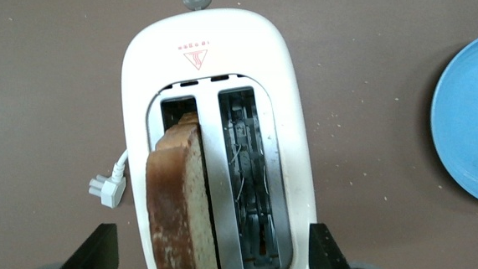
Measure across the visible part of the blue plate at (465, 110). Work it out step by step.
Real span ≈ 15.2 cm
Opposite edges: (465, 48), (465, 188)
Apparent span = 188 - 48 = 140 px
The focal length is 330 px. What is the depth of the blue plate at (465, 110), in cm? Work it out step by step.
Depth = focal length * real span / apparent span = 330 * 15.2 / 140 = 35.8 cm
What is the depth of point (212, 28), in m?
0.227
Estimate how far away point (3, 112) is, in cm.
40.8
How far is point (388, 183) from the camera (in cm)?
37.4
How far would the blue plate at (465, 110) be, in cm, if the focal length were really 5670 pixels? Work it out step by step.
Depth = focal length * real span / apparent span = 5670 * 15.2 / 140 = 615.6 cm
